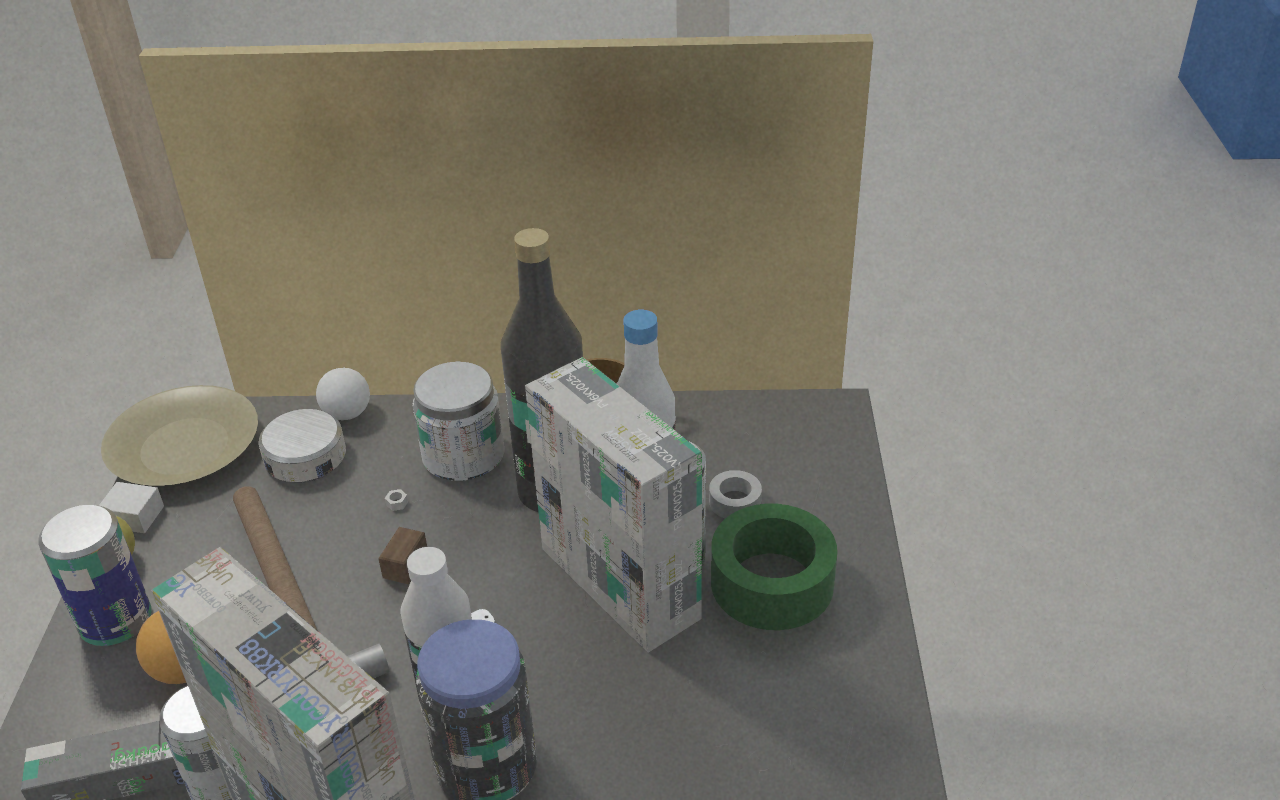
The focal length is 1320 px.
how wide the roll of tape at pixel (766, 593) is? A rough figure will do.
~111 mm.
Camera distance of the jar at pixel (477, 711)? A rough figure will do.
~981 mm.
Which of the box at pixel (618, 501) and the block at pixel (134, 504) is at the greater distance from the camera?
The block.
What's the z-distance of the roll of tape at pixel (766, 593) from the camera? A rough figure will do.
~1164 mm.
